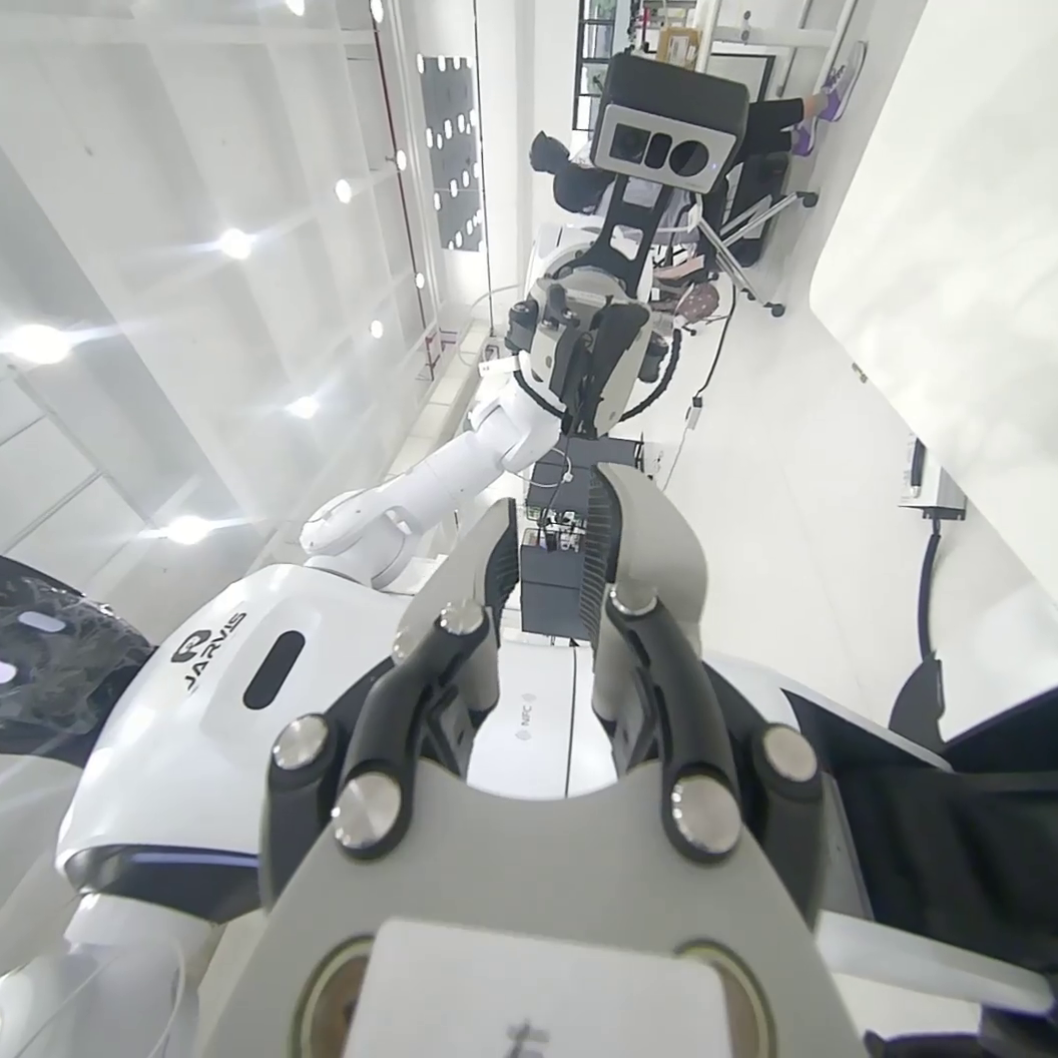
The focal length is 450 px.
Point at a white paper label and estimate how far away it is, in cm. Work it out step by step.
Location: (440, 990)
Edges: (363, 988), (721, 988)
Span in pixels = 721 - 363 = 358 px
True span: about 3.6 cm
Depth = focal length * true span / span in pixels = 450 * 3.6 / 358 = 4.5 cm
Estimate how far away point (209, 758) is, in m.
0.34
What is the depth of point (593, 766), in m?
0.36
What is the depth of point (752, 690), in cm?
41.2
